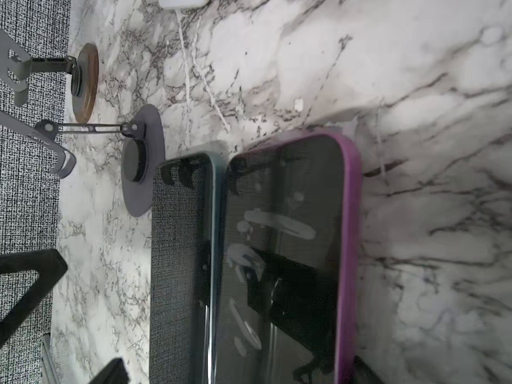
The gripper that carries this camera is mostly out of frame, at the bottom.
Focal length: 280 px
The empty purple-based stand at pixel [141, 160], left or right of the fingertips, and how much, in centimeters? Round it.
7 centimeters to the left
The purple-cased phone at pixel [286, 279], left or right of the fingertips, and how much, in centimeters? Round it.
2 centimeters to the right
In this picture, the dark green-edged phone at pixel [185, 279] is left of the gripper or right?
left
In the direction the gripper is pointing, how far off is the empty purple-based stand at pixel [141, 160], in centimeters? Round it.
15 centimeters
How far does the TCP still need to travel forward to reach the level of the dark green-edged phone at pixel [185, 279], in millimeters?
66 millimeters
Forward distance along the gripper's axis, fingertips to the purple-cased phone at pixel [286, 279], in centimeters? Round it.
2 centimeters
